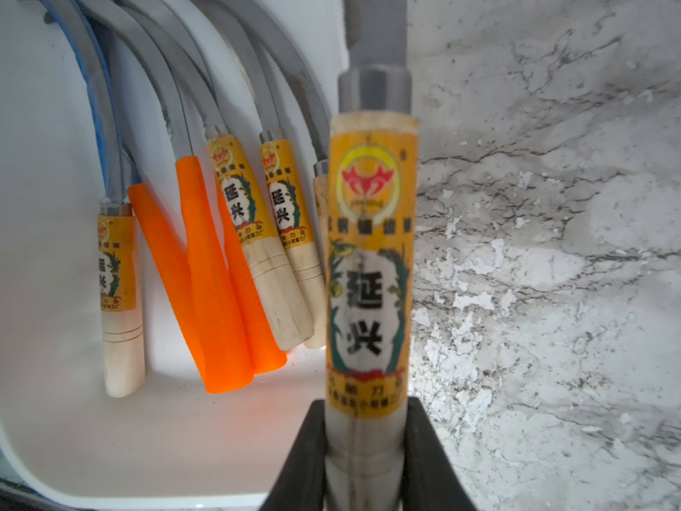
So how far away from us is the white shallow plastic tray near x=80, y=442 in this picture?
19.4 cm
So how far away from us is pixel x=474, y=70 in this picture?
17.4 cm
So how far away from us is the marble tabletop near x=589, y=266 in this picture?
17.7 cm
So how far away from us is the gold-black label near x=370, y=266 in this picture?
5.7 cm
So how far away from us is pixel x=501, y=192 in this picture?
18.1 cm
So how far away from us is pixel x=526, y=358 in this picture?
19.2 cm
